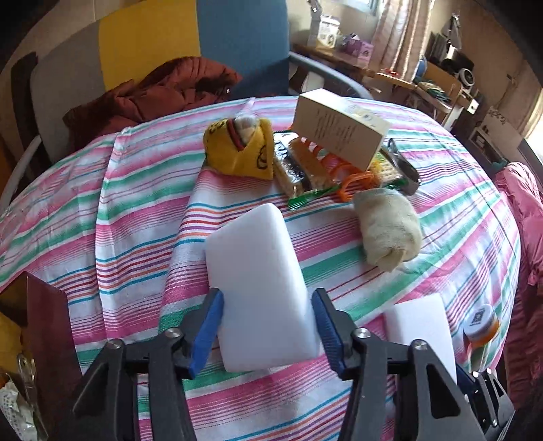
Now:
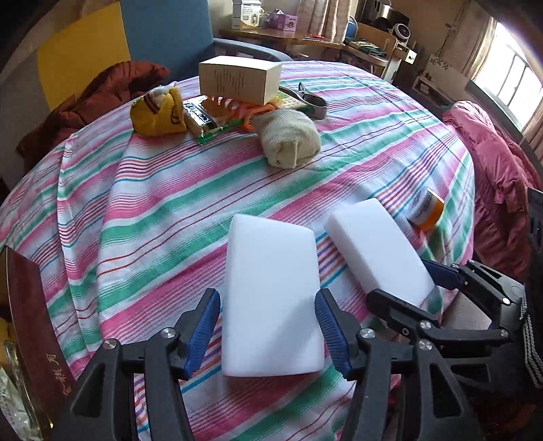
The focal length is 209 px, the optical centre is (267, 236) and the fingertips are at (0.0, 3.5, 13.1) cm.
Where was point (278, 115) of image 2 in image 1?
[385, 199]
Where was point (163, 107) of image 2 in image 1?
[250, 144]
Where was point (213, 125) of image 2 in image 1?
[308, 186]
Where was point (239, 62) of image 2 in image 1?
[344, 109]
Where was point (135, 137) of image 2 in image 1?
[207, 172]
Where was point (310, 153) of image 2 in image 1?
[409, 258]
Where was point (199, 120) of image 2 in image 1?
[292, 173]
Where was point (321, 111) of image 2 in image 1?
[415, 188]
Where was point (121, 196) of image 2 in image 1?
[190, 266]
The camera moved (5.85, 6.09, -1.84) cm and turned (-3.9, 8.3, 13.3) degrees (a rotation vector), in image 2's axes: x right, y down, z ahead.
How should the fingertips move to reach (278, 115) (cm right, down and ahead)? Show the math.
Same point in image 1: (385, 199)
Lens distortion: too large to triangulate
Depth by eye ≈ 18.8 cm
Right of the camera ≈ 1.1 cm
Down from the camera ≈ -12.5 cm
Offset = (right, down, depth) - fingertips = (1.1, -12.5, 18.8) - (0.0, 3.5, 13.1) = (1.1, -16.0, 5.7) cm
Between the fingers? no
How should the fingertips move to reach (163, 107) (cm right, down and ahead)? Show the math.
Same point in image 1: (250, 144)
Lens distortion: too large to triangulate
Depth by eye ≈ 18.1 cm
Right of the camera ≈ -11.7 cm
Down from the camera ≈ -14.6 cm
Offset = (right, down, depth) - fingertips = (-11.7, -14.6, 18.1) - (0.0, 3.5, 13.1) = (-11.7, -18.1, 5.0) cm
Between the fingers? no
